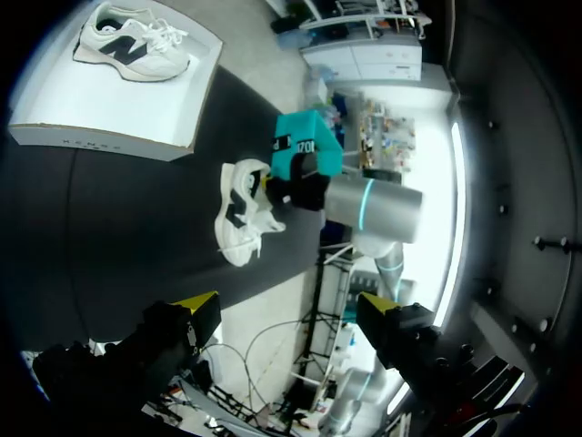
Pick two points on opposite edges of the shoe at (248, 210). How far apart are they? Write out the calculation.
Real size ~ 14.8 cm
Opposite edges: (216, 219), (271, 204)
Apparent size = sqrt((271 - 216)**2 + (219 - 204)**2) = 57 px
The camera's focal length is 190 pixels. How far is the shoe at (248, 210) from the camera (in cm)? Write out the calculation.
Depth = focal length * real size / apparent size = 190 * 14.8 / 57 = 49.3 cm
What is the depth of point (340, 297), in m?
3.221
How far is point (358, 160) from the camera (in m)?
2.758
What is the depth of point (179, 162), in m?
0.355
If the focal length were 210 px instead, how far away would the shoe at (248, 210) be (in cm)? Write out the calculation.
Depth = focal length * real size / apparent size = 210 * 14.8 / 57 = 54.5 cm
